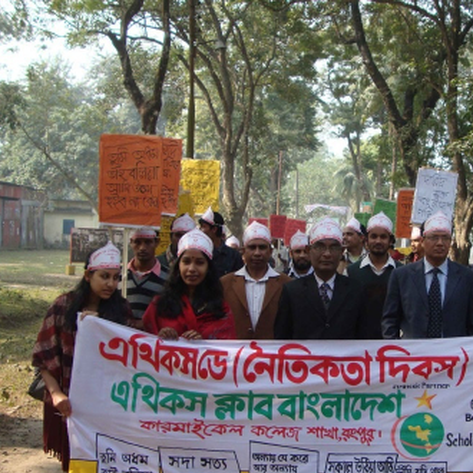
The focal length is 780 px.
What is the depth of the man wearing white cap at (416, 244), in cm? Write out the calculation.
Endpoints: (417, 226), (415, 261)
Actual size ≈ 37.4 cm
Size in the image = √((417 - 415)² + (261 - 226)²) = 35 px
Distance = focal length × actual size / size in the image = 780 × 37.4 / 35 = 833.5 cm
